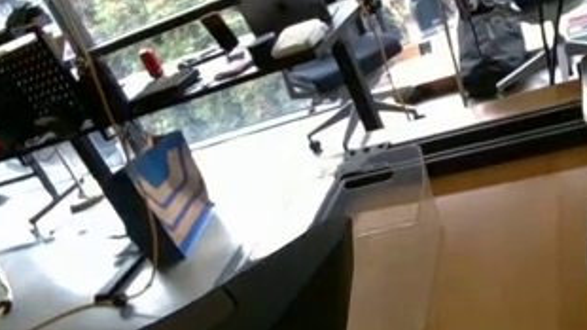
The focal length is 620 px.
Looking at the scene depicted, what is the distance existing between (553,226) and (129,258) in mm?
2768

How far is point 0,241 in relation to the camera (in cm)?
417.0

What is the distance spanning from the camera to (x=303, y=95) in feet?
10.140

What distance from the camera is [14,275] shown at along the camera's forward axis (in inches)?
141.71

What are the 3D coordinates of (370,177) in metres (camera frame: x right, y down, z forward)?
(0.086, 0.014, 0.674)

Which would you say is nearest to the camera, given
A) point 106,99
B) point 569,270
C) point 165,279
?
point 569,270

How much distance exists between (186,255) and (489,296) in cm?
256.0

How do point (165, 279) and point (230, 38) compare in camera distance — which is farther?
point (165, 279)

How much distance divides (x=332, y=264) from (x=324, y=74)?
280.3 cm

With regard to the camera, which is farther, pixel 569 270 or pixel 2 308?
pixel 2 308

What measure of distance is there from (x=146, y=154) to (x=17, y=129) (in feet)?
2.019

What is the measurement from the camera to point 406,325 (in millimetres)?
465

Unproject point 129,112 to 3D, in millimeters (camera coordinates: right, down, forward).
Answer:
(-573, -189, 2306)

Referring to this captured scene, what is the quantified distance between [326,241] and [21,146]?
2611 mm

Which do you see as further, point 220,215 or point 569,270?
point 220,215

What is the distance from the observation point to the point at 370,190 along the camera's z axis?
25.77 inches

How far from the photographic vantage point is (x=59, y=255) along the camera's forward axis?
3592 millimetres

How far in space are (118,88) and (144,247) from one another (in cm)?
91.2

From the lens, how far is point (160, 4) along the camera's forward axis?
12.092 feet

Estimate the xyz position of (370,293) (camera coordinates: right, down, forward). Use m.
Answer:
(0.059, 0.096, 0.463)

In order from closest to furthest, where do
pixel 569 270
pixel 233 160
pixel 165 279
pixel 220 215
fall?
pixel 569 270 → pixel 165 279 → pixel 220 215 → pixel 233 160

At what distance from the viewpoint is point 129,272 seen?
2.938m

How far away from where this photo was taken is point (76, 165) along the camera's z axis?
404.3 cm
